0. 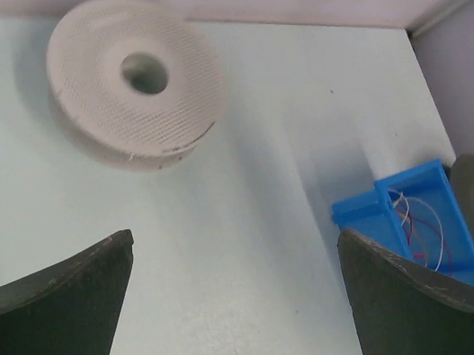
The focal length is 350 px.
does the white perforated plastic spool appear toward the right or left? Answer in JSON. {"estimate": "left"}
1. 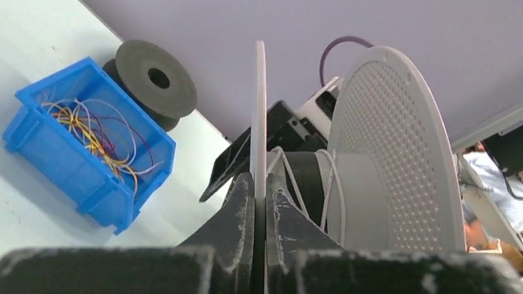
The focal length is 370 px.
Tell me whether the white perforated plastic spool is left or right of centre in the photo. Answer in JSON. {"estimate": "right"}
